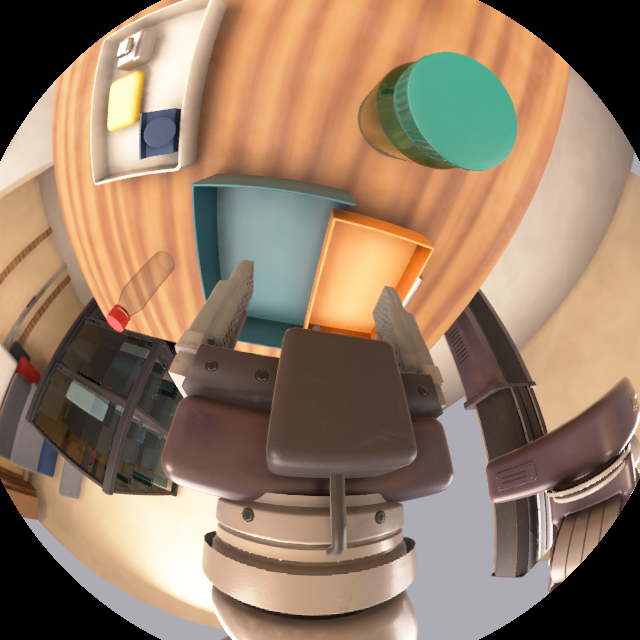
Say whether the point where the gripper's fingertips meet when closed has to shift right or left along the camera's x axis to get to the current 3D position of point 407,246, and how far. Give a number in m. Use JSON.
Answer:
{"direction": "right", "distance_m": 0.104}

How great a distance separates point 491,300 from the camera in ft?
4.211

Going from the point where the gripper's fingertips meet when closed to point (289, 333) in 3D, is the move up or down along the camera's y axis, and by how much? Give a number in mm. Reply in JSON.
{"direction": "down", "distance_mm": 27}

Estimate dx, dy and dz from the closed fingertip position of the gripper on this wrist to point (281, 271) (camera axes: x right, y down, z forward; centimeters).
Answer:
(-4.9, -4.0, 11.8)

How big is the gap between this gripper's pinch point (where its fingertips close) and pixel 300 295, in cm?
15.0

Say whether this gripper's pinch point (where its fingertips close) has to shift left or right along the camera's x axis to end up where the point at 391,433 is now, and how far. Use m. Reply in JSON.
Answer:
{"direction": "right", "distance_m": 0.017}

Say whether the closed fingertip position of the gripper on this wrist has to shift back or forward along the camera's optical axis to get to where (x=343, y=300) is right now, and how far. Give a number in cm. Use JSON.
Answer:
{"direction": "forward", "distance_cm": 13.4}

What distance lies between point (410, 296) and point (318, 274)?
0.388 ft

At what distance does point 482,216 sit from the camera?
197 millimetres

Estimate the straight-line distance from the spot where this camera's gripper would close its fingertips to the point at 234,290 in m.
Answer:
0.064

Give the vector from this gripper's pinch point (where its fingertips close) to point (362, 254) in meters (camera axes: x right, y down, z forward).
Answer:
(0.051, -0.053, 0.082)

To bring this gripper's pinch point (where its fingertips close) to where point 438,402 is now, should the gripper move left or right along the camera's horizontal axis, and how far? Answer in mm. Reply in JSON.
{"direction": "right", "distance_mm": 49}

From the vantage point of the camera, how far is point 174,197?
7.61 inches

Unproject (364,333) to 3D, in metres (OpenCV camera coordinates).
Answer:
(0.071, 0.022, 0.338)

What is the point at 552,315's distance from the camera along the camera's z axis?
132.7 cm

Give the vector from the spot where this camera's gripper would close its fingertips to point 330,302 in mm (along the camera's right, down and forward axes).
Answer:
(16, -1, 138)

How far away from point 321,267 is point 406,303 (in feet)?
0.397

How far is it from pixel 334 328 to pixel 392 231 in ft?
0.588

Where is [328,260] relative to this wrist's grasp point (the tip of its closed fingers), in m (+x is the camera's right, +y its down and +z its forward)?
(0.012, -0.047, 0.090)

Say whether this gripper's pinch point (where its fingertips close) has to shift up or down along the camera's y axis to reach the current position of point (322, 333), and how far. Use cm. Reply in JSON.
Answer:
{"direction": "down", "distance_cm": 2.7}
